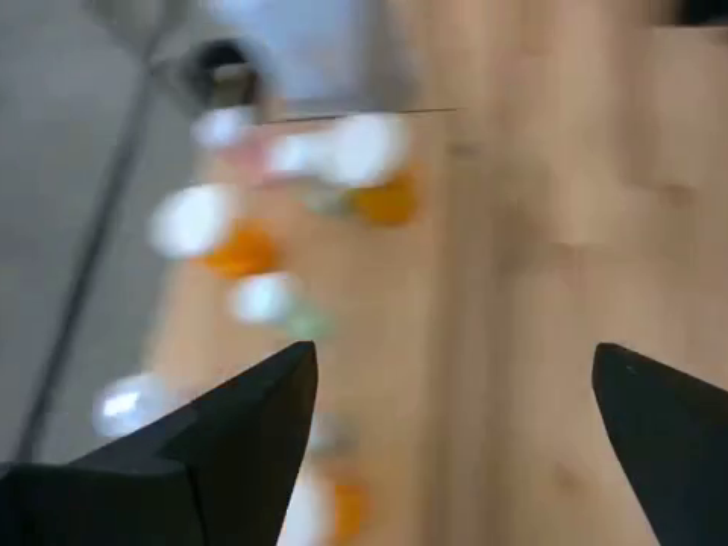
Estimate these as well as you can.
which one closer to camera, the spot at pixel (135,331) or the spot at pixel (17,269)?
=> The spot at pixel (135,331)
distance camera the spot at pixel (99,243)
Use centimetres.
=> 159 centimeters
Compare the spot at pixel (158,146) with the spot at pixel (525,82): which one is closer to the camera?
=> The spot at pixel (525,82)
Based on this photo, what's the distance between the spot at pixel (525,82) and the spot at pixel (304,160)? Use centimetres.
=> 22 centimeters
